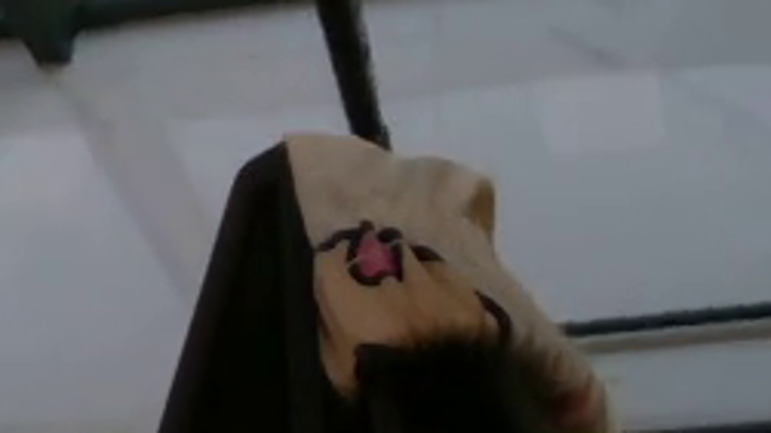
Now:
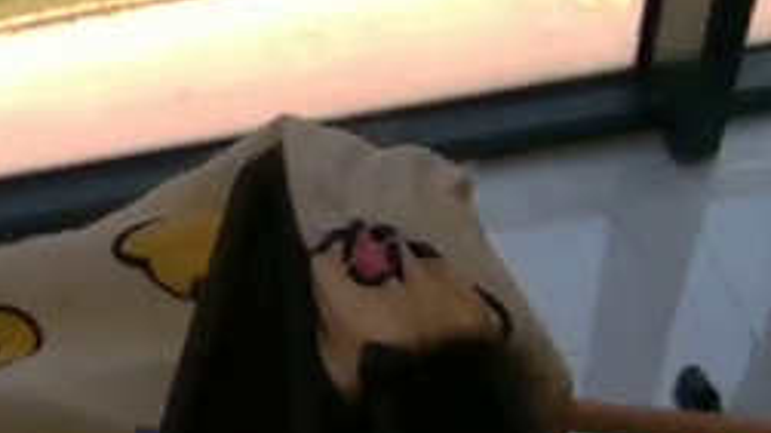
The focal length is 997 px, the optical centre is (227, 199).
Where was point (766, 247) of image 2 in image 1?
out of view
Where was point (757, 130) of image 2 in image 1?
out of view
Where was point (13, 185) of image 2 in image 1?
out of view
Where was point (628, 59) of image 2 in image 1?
out of view
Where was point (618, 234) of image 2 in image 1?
out of view
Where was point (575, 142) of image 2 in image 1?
out of view
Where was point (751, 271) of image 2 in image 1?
out of view
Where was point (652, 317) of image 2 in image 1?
out of view
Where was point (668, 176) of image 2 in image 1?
out of view
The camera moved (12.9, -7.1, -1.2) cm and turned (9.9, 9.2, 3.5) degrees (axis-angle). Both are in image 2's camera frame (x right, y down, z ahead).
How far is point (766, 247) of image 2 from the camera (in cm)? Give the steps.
In image 1: out of view, so can't triangulate
Depth by eye ≈ 110.5 cm
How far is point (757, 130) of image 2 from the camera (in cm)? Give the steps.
In image 1: out of view, so can't triangulate
Depth by eye ≈ 118.9 cm
